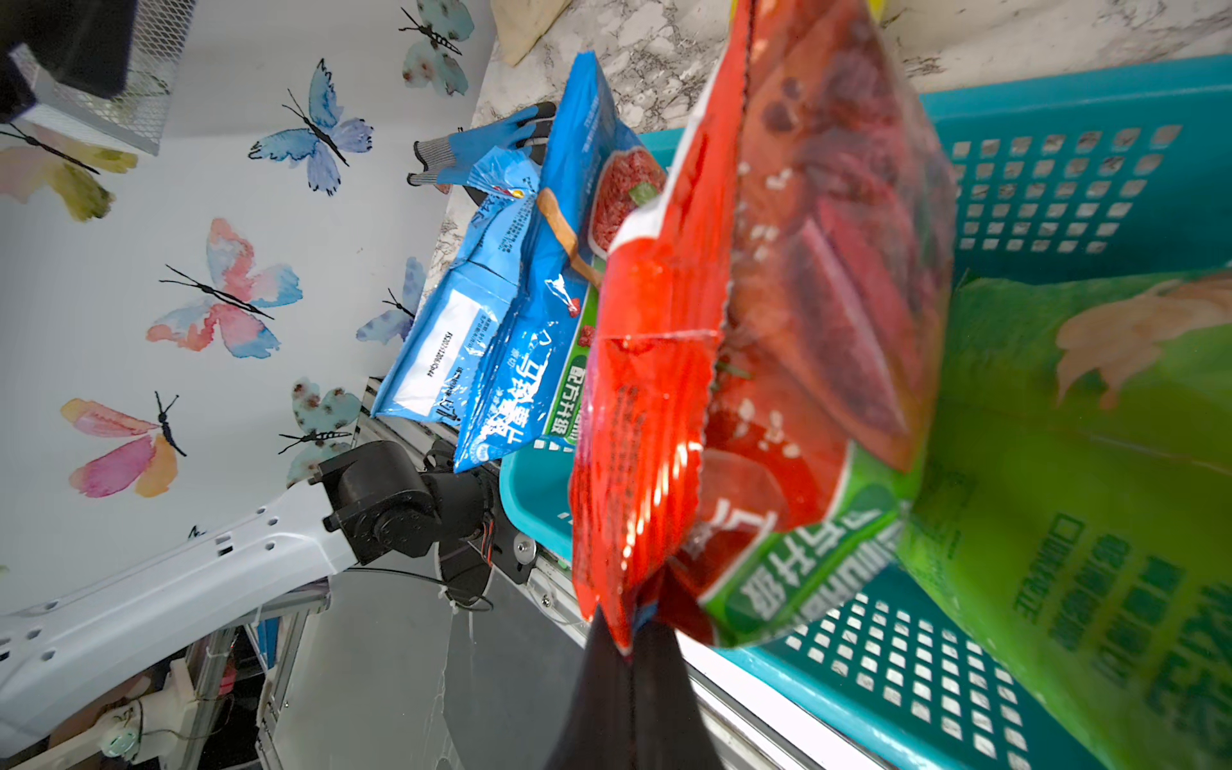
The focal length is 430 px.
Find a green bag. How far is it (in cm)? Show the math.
Location: (1067, 538)
Edge pixels: (1065, 283), (1065, 726)
Apparent size = 726 - 283 = 443 px
True size ~ 14.4 cm
Depth = focal length * true size / apparent size = 430 * 14.4 / 443 = 14.0 cm
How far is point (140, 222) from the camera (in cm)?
43.8
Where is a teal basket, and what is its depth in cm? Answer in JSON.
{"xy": [1093, 158], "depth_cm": 18.2}
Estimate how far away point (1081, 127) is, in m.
0.173
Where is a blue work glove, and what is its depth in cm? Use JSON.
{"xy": [446, 156], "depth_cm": 56.4}
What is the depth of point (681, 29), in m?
0.410
